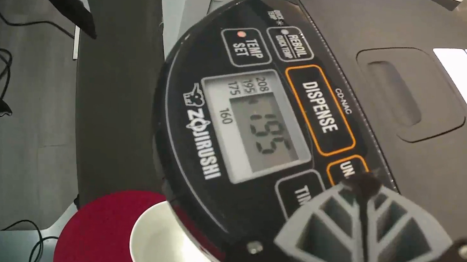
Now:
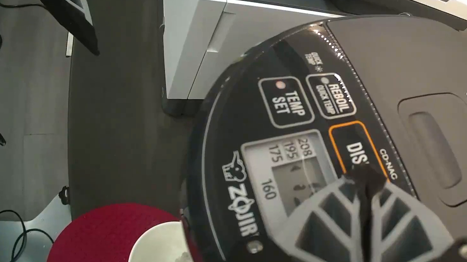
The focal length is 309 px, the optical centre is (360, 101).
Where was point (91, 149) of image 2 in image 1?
[98, 141]
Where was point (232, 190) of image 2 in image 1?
[191, 113]
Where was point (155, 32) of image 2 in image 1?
[156, 32]
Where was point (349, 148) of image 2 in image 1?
[305, 85]
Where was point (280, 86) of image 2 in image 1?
[241, 34]
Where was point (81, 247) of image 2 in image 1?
[88, 232]
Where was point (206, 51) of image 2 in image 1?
hidden
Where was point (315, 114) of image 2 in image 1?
[273, 58]
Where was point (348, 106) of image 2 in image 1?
[306, 52]
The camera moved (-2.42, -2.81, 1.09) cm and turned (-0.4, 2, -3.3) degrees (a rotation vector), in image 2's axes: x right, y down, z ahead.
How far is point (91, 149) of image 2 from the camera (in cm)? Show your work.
In image 1: (98, 141)
Lens distortion: too large to triangulate
Depth by eye ≈ 32.4 cm
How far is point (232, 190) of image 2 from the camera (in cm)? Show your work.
In image 1: (191, 113)
Lens distortion: too large to triangulate
Depth by eye ≈ 9.5 cm
